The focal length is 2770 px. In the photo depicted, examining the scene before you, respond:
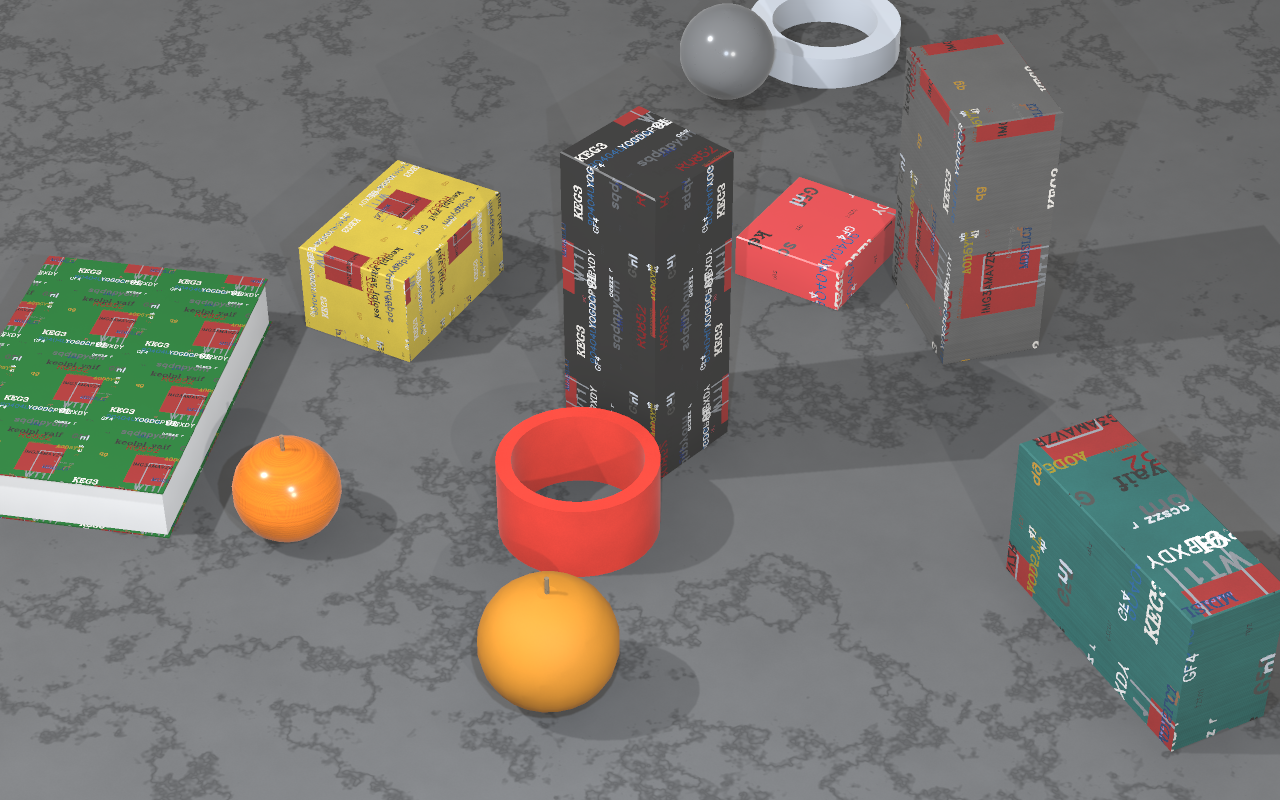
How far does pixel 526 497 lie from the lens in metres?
1.539

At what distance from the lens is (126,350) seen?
1669mm

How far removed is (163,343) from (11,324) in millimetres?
97

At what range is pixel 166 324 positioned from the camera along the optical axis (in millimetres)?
1689

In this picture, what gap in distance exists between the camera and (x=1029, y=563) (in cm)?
153.5

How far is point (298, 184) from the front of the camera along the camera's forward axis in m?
1.870

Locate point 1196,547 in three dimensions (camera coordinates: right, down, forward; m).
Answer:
(0.289, 0.077, 1.438)

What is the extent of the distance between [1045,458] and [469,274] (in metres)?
0.428

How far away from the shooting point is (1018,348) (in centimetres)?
172.0

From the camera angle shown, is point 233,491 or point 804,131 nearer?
point 233,491

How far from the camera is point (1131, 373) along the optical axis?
5.592 ft

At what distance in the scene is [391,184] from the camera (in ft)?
5.770

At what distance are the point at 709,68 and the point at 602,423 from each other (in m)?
0.405

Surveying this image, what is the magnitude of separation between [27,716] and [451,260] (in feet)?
1.354

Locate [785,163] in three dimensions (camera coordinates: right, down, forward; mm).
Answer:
(99, -161, 1888)

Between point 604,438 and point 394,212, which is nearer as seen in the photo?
point 604,438

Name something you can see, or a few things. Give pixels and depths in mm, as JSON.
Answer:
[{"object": "ball", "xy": [727, 51], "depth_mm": 1906}, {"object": "box", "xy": [1144, 581], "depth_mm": 1424}]

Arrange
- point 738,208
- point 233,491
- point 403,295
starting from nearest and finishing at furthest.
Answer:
point 233,491 → point 403,295 → point 738,208
